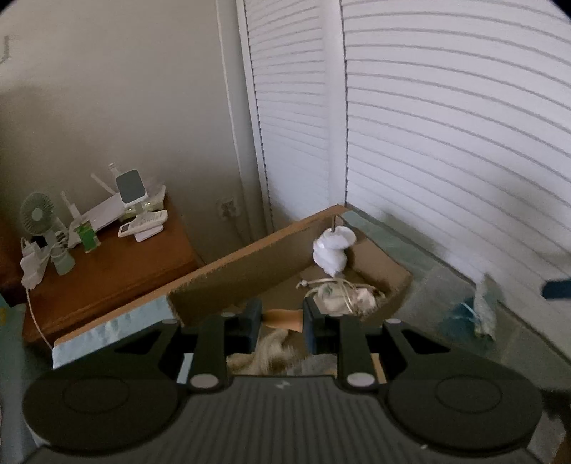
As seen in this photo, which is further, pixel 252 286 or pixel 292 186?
pixel 292 186

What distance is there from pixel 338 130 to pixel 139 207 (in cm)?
51.1

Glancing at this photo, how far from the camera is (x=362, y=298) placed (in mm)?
267

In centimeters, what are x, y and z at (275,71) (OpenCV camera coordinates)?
(-1.9, -43.3, 59.0)

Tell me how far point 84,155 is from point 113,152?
97mm

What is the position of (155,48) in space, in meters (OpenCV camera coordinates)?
(-0.371, -0.558, 0.561)

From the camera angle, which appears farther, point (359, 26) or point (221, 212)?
point (221, 212)

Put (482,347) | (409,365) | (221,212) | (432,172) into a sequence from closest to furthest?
(409,365) → (482,347) → (432,172) → (221,212)

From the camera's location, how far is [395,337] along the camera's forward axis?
7.7 centimetres

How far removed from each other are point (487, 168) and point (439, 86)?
0.117 metres

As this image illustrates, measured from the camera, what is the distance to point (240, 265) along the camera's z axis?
29.2 centimetres

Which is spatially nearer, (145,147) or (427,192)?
(427,192)

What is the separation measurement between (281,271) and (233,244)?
0.763m

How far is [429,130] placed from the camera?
0.969ft

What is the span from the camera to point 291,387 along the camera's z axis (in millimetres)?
57

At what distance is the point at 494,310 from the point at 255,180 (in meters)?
0.855

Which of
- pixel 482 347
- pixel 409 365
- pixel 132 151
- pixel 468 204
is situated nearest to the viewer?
pixel 409 365

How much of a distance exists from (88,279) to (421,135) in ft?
2.237

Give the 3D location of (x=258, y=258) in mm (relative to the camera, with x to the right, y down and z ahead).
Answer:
(-27, 22, 303)

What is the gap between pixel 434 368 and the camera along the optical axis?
0.059 m

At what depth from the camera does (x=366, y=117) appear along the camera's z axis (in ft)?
1.255

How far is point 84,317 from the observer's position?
406 mm

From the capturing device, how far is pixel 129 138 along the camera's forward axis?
2.161 ft
